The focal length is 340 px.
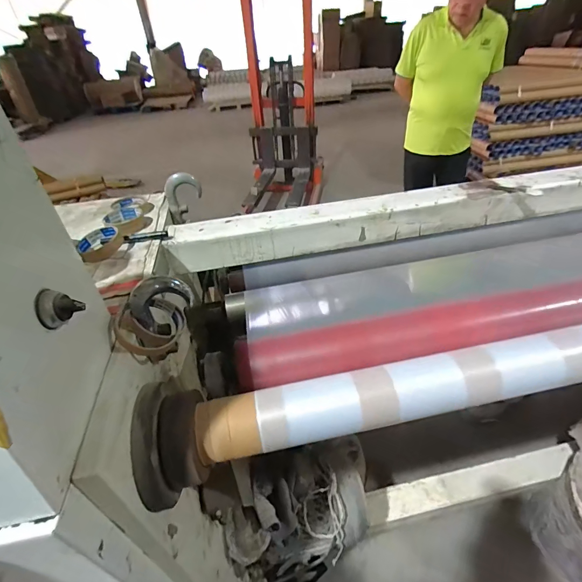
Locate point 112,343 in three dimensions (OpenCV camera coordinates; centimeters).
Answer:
(-23.1, 6.7, 43.5)

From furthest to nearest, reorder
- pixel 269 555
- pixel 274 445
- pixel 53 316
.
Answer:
1. pixel 269 555
2. pixel 274 445
3. pixel 53 316

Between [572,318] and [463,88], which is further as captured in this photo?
[463,88]

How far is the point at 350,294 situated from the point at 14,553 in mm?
703

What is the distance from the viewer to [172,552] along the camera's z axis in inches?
17.76

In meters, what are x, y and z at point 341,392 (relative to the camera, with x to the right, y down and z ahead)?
(0.067, 0.136, 0.451)

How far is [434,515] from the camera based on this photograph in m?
1.140

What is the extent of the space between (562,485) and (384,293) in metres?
0.941

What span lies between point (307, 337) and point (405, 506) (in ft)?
3.263

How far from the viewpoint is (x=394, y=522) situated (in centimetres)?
112.0

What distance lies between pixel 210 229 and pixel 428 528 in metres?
1.199

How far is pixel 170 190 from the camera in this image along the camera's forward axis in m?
0.770

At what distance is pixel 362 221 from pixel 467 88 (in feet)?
5.226

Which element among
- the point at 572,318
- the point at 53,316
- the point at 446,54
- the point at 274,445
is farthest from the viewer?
the point at 446,54

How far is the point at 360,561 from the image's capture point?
117.0cm

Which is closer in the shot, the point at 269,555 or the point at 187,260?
the point at 187,260

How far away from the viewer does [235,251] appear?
2.286ft

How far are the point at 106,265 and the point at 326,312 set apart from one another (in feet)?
1.582

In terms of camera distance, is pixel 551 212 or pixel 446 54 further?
pixel 446 54

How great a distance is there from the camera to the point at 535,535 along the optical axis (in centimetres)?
115.4

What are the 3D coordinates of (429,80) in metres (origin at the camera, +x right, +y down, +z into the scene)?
(0.747, -1.137, 1.818)

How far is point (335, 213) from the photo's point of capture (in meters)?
0.704

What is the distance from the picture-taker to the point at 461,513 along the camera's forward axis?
45.41 inches
